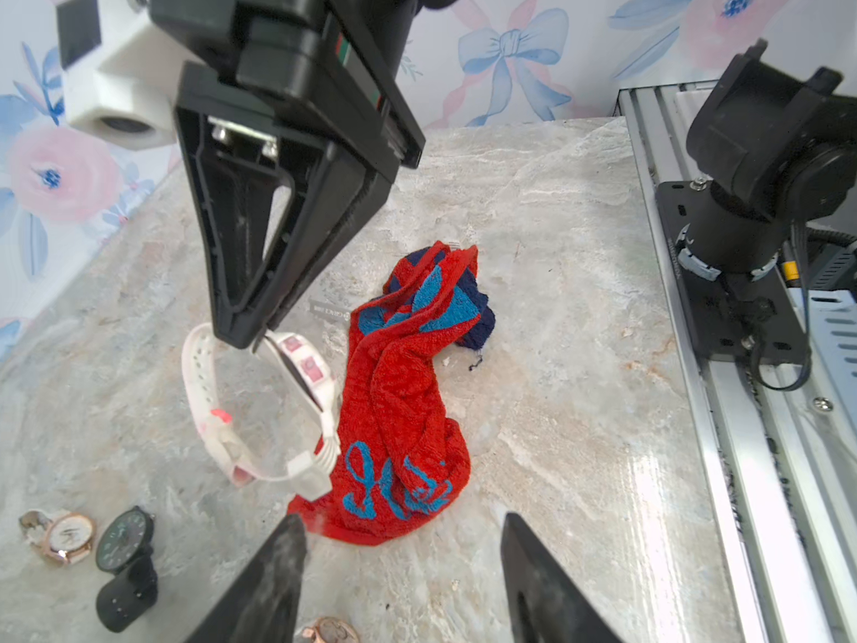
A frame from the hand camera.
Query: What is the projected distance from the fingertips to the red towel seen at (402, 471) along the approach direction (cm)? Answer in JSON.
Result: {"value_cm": 11.8}
